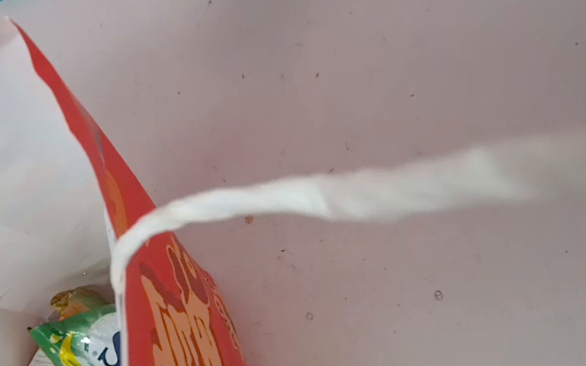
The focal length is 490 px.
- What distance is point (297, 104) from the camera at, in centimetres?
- 40.2 centimetres
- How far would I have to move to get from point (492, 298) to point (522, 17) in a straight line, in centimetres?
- 18.4 centimetres
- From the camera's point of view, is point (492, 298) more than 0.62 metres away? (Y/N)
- N
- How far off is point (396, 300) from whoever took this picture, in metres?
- 0.352 metres
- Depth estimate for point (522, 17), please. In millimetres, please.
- 415 millimetres
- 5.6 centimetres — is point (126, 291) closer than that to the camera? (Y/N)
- N
